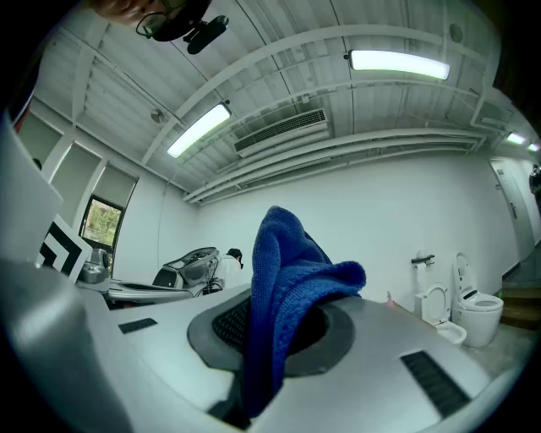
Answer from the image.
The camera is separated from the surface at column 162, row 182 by 8.0 feet.
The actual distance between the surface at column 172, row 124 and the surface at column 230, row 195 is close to 5.7 feet.
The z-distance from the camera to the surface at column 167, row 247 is 7.8 feet.
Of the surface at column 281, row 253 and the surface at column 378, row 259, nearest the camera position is the surface at column 281, row 253.
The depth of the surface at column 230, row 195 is 9.0 feet.
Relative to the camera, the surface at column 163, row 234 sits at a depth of 7.7 feet.
